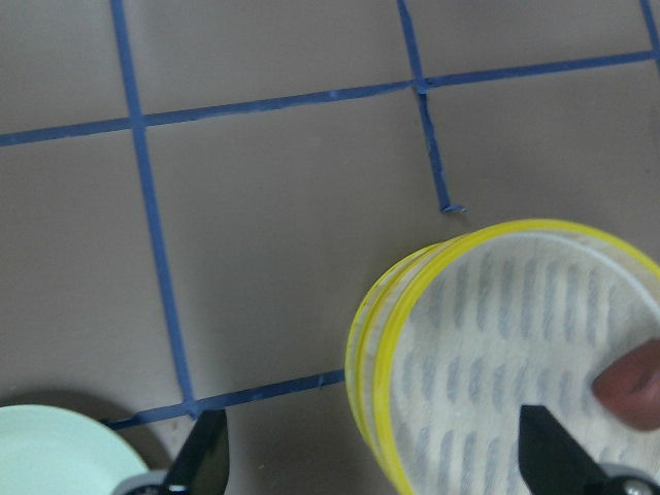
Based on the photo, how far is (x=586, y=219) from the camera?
0.43m

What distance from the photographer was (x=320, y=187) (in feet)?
1.34

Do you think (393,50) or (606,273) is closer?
(606,273)

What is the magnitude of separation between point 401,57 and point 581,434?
33.1cm

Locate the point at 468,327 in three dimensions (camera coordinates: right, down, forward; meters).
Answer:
(0.090, 0.055, 0.332)

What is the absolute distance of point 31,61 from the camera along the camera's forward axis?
1.301ft

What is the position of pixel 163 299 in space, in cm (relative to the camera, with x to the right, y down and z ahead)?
(-14.2, 4.2, 39.1)

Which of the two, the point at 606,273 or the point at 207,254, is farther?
the point at 207,254

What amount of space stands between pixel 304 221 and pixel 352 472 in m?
0.21

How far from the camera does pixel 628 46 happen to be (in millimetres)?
447

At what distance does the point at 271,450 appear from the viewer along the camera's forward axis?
0.39 metres

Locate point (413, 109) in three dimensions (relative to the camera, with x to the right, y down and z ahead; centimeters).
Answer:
(6.5, -12.0, 42.2)

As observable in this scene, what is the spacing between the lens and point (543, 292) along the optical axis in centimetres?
33.4

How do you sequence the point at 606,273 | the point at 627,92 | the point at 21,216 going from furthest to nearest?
the point at 627,92, the point at 21,216, the point at 606,273

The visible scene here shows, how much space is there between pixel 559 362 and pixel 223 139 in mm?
311

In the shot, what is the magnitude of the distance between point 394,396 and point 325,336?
9.4cm

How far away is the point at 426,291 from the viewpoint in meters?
0.33

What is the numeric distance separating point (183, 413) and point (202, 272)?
0.11 metres

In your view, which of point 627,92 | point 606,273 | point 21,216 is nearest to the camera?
point 606,273

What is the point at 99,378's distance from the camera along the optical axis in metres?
0.38

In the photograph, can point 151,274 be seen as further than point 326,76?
No

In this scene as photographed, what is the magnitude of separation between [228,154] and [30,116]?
0.16 m

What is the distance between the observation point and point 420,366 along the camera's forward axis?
0.33 metres
